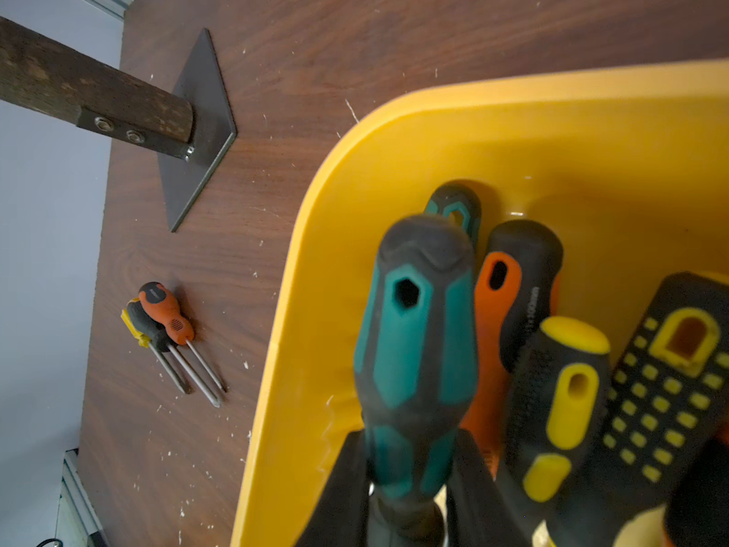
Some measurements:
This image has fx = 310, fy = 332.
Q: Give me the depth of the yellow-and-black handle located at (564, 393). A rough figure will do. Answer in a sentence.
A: The camera is 0.08 meters from the yellow-and-black handle located at (564, 393).
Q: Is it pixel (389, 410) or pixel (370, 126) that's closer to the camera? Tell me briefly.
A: I'd say pixel (389, 410).
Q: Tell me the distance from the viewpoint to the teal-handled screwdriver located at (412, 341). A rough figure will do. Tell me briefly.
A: Maybe 0.06 meters.
